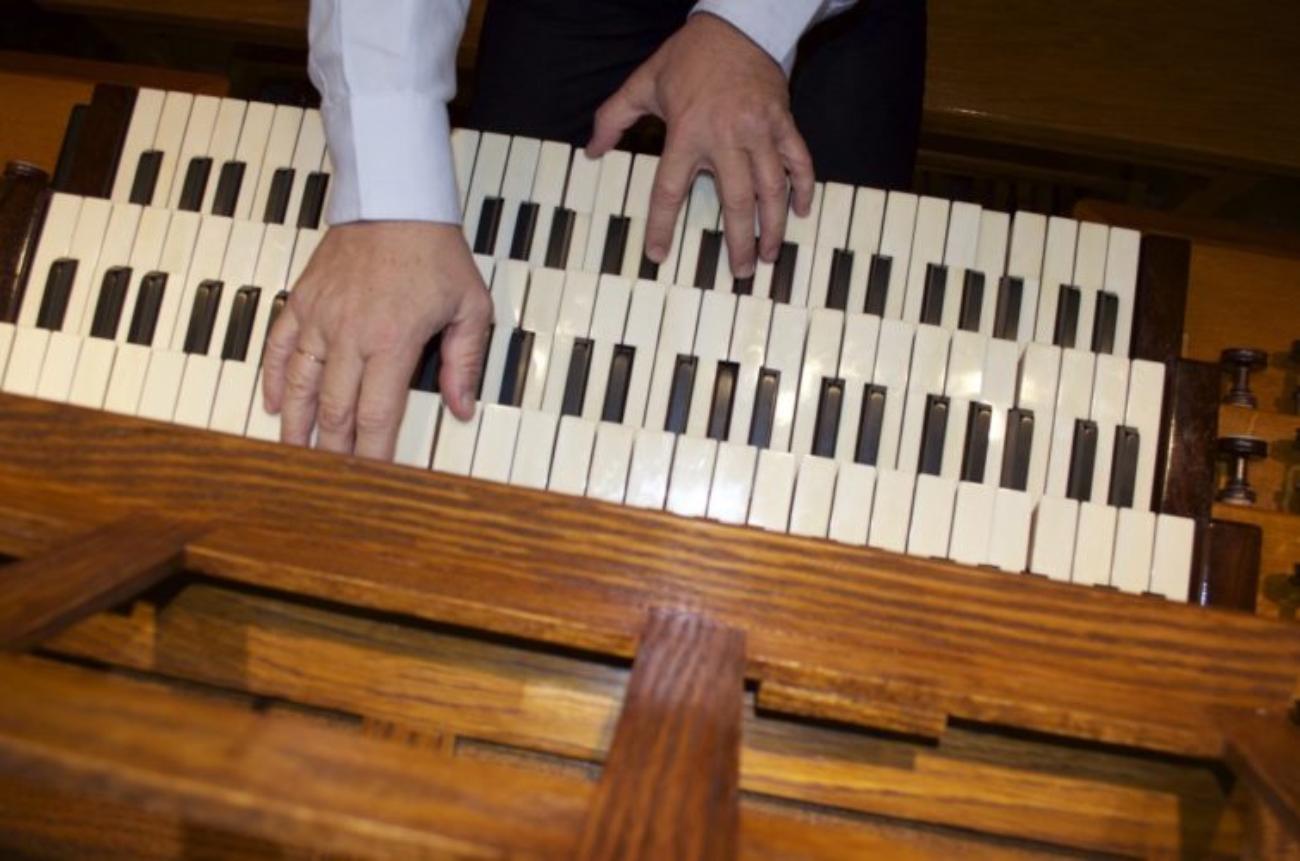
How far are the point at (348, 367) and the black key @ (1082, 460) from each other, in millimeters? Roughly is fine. 423 millimetres
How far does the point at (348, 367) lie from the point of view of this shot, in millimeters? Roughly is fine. 672 millimetres
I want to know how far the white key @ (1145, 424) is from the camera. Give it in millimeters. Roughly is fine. 678 millimetres
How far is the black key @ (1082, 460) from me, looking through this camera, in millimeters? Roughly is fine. 674 millimetres
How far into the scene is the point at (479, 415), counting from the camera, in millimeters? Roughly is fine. 681 millimetres
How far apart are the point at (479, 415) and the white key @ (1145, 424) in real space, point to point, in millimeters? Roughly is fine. 385 millimetres
